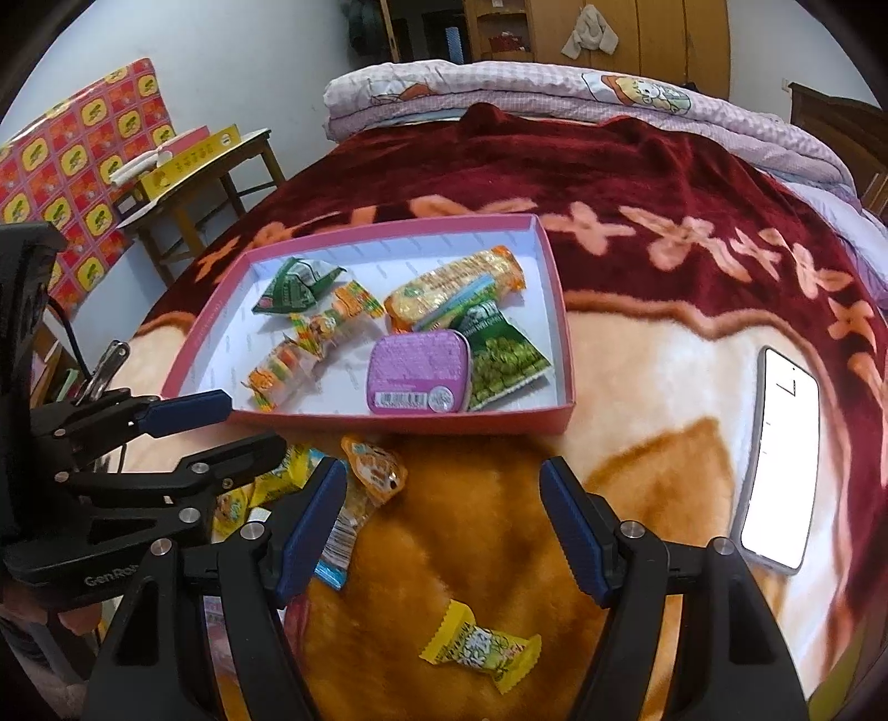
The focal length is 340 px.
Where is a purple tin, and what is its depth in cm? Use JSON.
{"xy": [417, 372], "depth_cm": 17.3}
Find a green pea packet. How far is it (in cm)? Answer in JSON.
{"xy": [505, 361], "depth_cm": 18.0}
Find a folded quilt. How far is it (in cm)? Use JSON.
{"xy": [555, 95], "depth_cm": 67.2}
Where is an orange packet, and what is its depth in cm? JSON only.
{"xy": [378, 469], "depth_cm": 15.2}
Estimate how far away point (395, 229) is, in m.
0.266
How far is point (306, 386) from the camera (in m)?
0.213
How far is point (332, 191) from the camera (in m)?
0.450
